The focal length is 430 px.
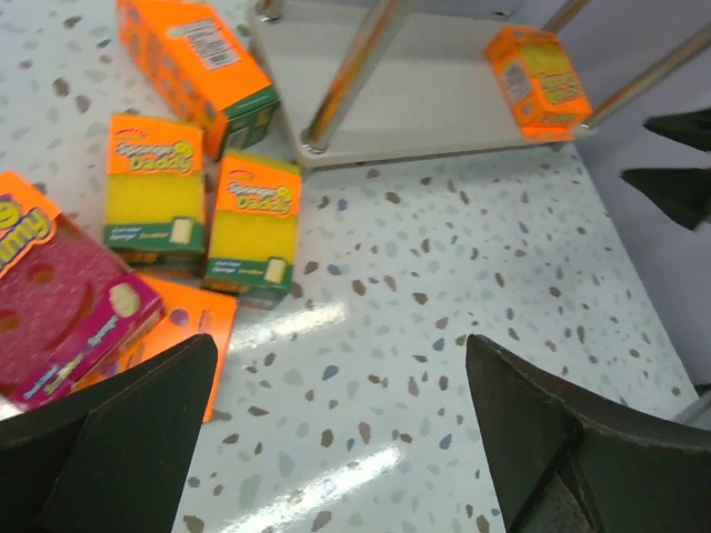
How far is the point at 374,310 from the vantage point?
468 mm

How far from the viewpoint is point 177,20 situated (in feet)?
1.291

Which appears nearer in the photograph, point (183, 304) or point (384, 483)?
point (183, 304)

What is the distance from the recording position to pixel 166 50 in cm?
38.8

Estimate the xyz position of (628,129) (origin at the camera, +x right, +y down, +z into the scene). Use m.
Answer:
(0.431, -0.229, 0.696)

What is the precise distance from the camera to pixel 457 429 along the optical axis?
46.3cm

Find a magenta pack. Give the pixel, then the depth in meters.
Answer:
[67, 311], 0.278 meters

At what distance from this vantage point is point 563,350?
1.864ft

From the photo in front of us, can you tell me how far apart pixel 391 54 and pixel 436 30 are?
0.102 meters

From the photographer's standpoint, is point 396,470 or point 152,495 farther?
point 396,470

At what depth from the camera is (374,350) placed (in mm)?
453

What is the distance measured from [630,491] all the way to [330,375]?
0.377m

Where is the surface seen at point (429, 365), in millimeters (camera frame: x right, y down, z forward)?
(73, 105, 474)

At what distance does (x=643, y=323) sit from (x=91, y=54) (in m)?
0.796

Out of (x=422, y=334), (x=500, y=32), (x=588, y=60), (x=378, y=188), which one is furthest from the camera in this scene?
(x=588, y=60)

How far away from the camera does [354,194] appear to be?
0.508 meters

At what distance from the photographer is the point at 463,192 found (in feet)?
1.923

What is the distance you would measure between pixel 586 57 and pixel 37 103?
0.781 metres
